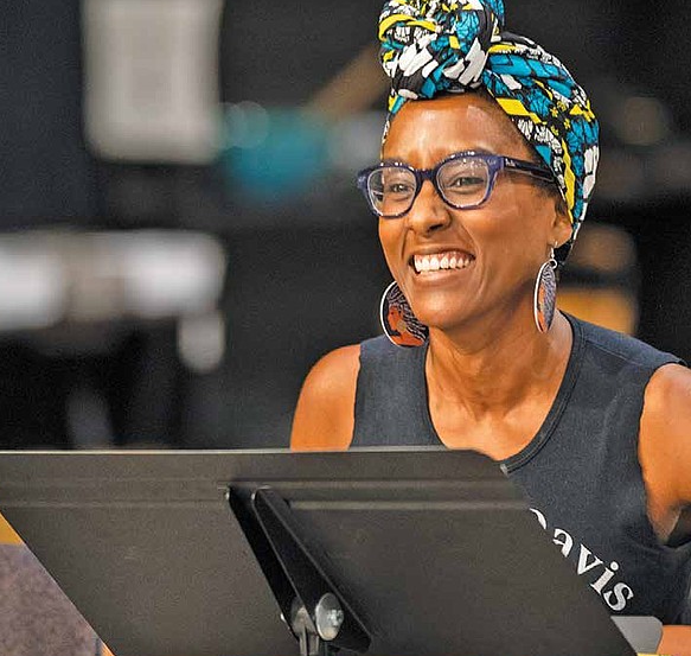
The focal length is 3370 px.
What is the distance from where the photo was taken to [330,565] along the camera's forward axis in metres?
3.22

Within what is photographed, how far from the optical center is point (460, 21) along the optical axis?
12.5 feet

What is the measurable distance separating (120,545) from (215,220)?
528 centimetres

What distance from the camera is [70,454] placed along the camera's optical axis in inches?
125

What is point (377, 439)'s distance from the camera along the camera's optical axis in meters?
4.23

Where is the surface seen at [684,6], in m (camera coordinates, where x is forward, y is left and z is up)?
(8.26, -0.83, 0.79)

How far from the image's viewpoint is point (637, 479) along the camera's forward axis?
12.8 feet

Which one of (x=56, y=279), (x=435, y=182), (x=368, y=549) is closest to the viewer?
(x=368, y=549)

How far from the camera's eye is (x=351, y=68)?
9094 mm

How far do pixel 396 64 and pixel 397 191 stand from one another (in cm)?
16

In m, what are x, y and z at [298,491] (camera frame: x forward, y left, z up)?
(3.09, 0.04, -0.15)

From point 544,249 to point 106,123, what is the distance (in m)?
4.83

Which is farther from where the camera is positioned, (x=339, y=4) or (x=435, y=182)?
(x=339, y=4)

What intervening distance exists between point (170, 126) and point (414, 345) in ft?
14.8

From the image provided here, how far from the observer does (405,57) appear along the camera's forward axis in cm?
387

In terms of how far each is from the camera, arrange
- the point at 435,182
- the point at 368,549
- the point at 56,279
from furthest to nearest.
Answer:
the point at 56,279
the point at 435,182
the point at 368,549

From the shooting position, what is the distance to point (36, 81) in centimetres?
870

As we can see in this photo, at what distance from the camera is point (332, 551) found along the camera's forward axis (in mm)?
3182

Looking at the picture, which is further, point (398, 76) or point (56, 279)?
point (56, 279)

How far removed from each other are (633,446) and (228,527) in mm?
855

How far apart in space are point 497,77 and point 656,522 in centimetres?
55

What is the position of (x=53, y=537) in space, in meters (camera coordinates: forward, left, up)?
(3.44, 0.30, -0.21)

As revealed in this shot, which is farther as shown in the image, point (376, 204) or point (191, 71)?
point (191, 71)
